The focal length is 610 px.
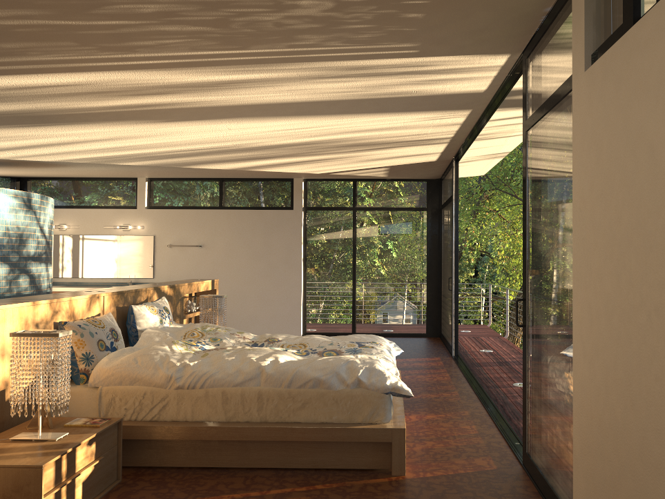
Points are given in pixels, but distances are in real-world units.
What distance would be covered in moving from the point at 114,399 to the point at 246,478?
92 cm

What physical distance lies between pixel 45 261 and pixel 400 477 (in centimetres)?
350

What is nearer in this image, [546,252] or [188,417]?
[546,252]

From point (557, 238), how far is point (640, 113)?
3.63 feet

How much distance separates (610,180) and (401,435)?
198cm

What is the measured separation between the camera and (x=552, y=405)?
9.64ft

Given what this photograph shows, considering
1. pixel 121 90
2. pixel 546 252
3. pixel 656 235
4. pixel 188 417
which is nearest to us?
pixel 656 235

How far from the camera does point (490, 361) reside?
7.19 meters

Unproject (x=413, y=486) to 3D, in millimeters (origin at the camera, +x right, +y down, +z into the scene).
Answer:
(436, 1280, 3286)

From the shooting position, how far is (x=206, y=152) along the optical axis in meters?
5.26

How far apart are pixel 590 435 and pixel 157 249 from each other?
8.41 meters

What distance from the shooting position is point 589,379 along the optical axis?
7.50 feet

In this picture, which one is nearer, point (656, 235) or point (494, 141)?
point (656, 235)

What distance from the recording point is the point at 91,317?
4.26 meters

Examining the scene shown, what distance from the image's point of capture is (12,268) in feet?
15.7

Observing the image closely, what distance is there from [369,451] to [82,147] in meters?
2.92

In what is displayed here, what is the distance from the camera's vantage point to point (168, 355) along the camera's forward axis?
3845mm

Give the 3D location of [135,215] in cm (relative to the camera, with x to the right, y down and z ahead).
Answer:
(-308, -53, 983)

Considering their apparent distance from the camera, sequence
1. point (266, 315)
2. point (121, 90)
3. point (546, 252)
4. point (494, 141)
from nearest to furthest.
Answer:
point (546, 252) < point (121, 90) < point (494, 141) < point (266, 315)

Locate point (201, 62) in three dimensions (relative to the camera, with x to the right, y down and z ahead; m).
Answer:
(-0.65, -0.93, 3.10)

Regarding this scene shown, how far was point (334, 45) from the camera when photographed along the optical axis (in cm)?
309

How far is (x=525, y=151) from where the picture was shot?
3505 mm

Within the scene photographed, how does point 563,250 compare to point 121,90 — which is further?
point 121,90
